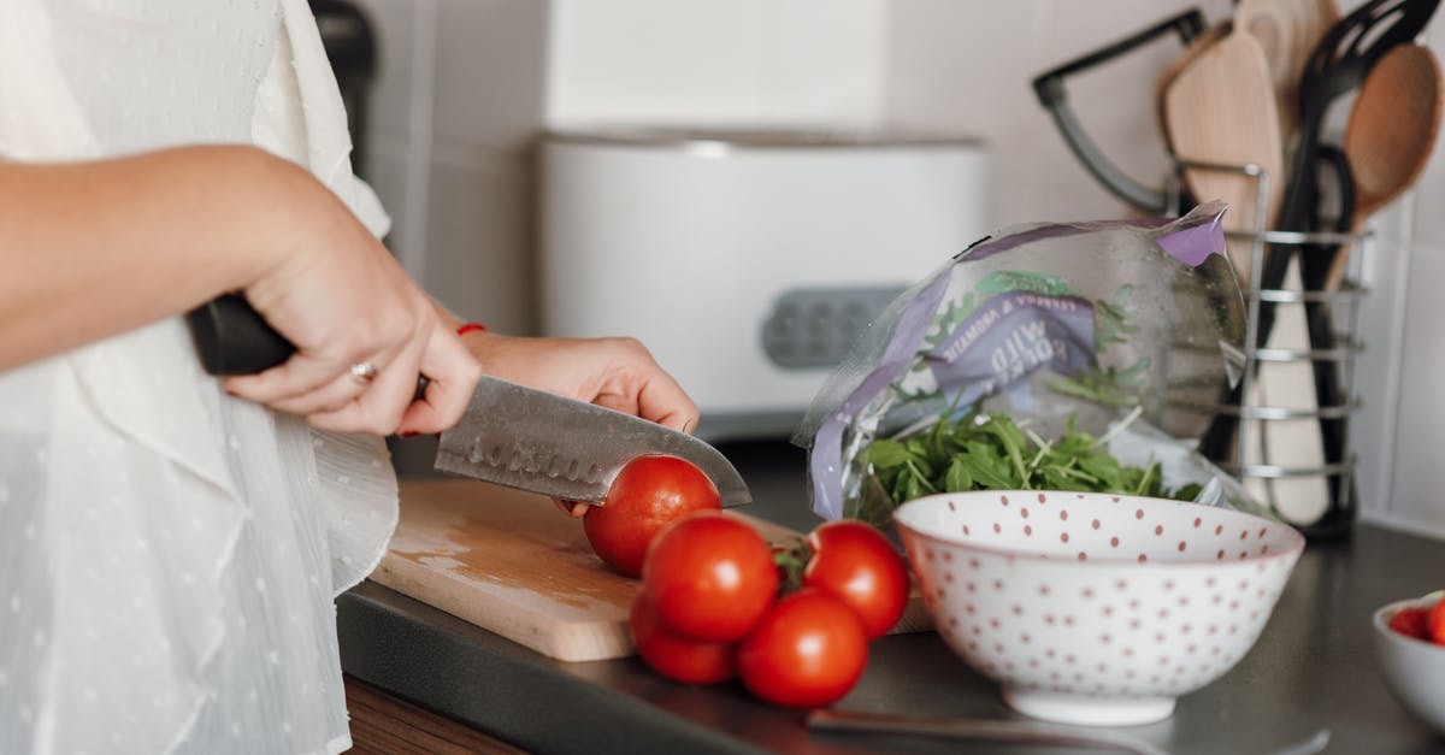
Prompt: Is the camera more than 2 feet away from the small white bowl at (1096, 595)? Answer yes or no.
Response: Yes

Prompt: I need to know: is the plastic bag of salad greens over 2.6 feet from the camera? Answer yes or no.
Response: Yes

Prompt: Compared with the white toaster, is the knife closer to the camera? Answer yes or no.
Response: Yes

